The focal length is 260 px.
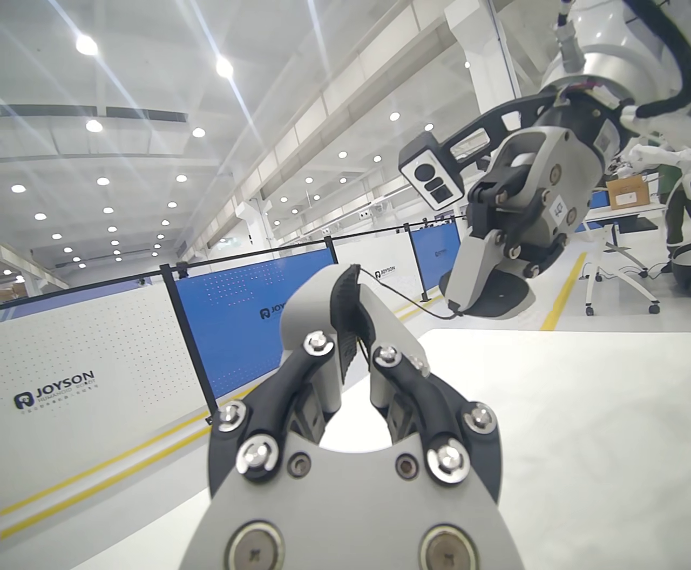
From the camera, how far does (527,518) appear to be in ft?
0.76

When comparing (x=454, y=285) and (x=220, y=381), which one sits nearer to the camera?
(x=454, y=285)

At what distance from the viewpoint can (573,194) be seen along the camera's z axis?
6.11 inches

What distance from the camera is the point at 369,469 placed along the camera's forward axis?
5.8 cm

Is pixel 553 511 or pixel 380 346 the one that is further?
pixel 553 511

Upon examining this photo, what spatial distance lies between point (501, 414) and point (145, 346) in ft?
6.45

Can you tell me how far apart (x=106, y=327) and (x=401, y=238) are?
3112mm

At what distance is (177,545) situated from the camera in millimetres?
298

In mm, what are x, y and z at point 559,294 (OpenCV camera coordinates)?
(1979, 83, 2382)

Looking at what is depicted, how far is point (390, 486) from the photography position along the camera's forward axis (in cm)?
5.5

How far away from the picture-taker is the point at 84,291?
1.42 metres

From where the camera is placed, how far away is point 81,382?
1.36 meters

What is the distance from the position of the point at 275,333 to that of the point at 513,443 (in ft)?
6.77

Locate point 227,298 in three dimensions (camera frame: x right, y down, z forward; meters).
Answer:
(-0.942, 0.095, 1.958)

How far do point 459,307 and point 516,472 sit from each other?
0.27 m

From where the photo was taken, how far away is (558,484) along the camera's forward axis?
25.5 cm

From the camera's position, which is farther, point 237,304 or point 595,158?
point 237,304

